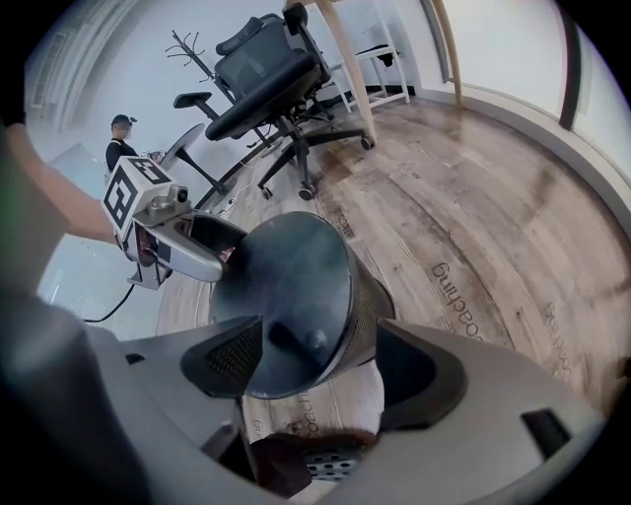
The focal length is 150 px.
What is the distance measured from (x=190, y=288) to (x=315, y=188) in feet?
3.44

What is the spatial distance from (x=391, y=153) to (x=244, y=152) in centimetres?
203.8

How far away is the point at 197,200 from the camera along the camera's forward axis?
2.02m

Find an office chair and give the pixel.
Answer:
(270, 73)

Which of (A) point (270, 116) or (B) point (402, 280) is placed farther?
(A) point (270, 116)

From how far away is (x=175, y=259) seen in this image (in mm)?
112

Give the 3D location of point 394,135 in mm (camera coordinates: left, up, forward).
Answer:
(-404, 582, 601)

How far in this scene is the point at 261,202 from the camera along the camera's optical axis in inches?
34.85

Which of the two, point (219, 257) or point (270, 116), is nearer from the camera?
point (219, 257)

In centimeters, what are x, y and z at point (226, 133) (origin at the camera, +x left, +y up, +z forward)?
(33.7, 43.8, 43.0)

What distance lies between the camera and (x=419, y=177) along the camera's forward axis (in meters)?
0.42

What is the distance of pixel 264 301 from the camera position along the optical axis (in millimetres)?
106

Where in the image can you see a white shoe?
(363, 391)

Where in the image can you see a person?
[120,137]

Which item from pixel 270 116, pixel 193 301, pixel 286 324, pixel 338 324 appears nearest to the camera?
pixel 338 324

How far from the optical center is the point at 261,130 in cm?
154.1

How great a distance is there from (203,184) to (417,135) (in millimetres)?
2626

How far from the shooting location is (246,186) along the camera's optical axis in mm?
1234

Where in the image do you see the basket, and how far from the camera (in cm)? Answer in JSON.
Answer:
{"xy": [295, 292], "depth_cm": 10.6}

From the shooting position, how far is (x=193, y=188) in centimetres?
185.8

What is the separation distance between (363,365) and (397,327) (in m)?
0.30
